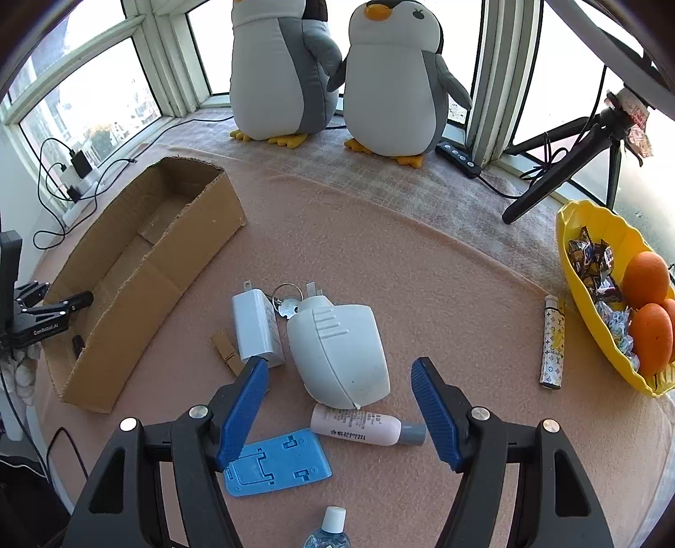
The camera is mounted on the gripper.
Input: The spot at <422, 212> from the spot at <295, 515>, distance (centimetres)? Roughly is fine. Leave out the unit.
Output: 28
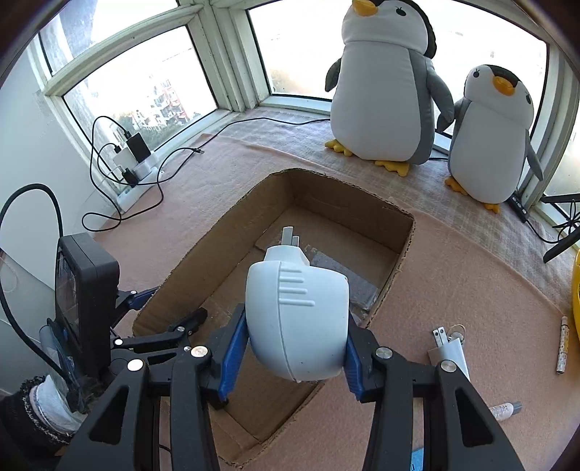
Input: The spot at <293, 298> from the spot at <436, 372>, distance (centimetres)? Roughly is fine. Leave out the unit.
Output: 7
